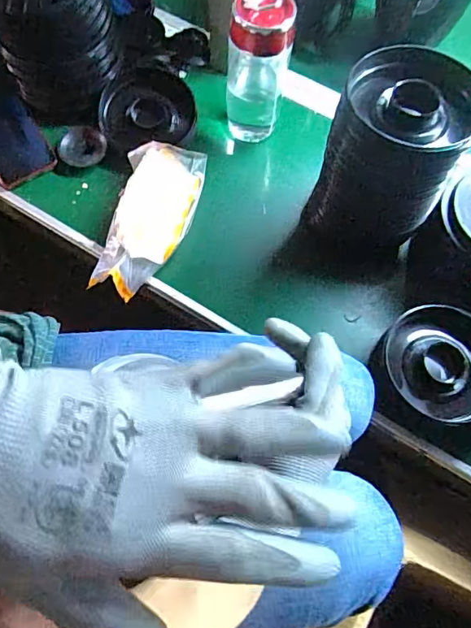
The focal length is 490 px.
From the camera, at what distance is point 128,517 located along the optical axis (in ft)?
0.618

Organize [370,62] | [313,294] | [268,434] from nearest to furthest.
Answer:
[268,434] < [370,62] < [313,294]

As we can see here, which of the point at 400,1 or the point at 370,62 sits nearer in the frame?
the point at 370,62

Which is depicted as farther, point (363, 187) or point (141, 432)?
point (363, 187)

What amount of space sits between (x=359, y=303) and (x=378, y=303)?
0.84 inches

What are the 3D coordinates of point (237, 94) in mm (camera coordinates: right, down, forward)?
(3, -275, 611)

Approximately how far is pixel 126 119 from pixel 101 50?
8.4 centimetres

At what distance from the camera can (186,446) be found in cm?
20.4

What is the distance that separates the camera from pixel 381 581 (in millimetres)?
362

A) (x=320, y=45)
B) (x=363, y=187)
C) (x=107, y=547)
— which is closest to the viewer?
(x=107, y=547)

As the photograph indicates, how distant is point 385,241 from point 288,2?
270 millimetres

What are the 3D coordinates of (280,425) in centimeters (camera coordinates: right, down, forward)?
(1.9, 4.9, 21.6)

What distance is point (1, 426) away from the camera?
7.51 inches

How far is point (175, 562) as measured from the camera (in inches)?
7.47

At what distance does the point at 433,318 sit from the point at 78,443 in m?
0.453

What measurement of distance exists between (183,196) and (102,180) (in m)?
0.117

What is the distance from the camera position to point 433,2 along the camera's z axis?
2.092 ft

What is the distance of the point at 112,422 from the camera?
200 millimetres

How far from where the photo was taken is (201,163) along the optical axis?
607mm

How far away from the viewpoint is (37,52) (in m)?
0.578

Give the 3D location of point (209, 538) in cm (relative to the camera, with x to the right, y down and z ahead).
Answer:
(-1.0, 8.7, 19.4)

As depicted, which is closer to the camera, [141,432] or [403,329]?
[141,432]

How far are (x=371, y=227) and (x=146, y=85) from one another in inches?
13.69
